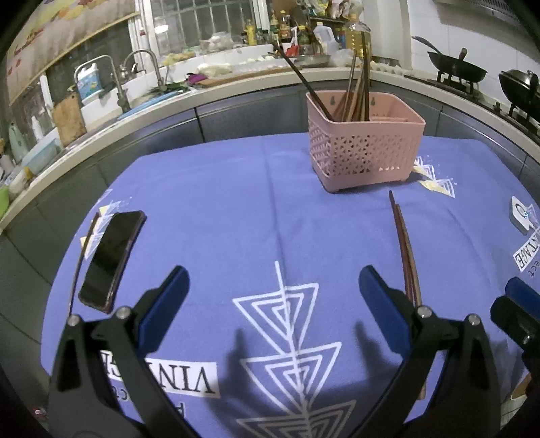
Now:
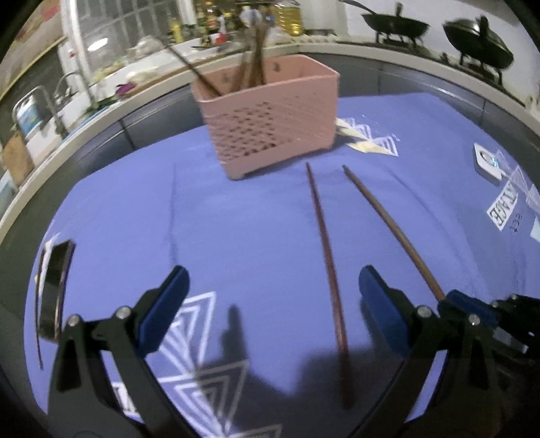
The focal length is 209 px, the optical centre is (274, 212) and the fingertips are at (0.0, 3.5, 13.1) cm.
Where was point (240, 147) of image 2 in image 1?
[345, 166]
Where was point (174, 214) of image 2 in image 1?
[276, 210]
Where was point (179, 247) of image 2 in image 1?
[284, 242]
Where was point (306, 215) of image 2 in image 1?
[389, 235]
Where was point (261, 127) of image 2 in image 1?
[364, 154]
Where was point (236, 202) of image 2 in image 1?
[334, 212]
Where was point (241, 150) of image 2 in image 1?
[344, 169]
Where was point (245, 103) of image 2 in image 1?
[358, 132]
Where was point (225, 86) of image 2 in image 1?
[331, 108]
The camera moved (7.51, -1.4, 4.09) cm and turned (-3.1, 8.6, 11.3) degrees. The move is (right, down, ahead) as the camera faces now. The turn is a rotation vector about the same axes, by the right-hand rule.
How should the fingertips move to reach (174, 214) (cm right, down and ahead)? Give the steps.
In image 1: (276, 210)
Lens distortion: too large to triangulate
Estimated depth: about 22.3 cm
Right of the camera: about -11.6 cm
Down from the camera: about 0.1 cm
Offset = (right, down, depth) - fingertips = (-11.6, 0.1, 22.3) - (0.0, 3.5, 13.1) = (-11.6, -3.4, 9.2) cm
Is that point where the fingertips would close? no
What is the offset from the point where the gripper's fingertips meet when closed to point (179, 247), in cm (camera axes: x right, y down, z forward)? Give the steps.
In image 1: (284, 242)
Lens distortion: too large to triangulate
Estimated depth: about 19.1 cm
Right of the camera: about -9.5 cm
Down from the camera: about 3.5 cm
Offset = (right, down, depth) - fingertips = (-9.5, 3.5, 19.1) - (0.0, 3.5, 13.1) = (-9.5, 0.0, 6.0) cm
Is that point where the fingertips would close? no
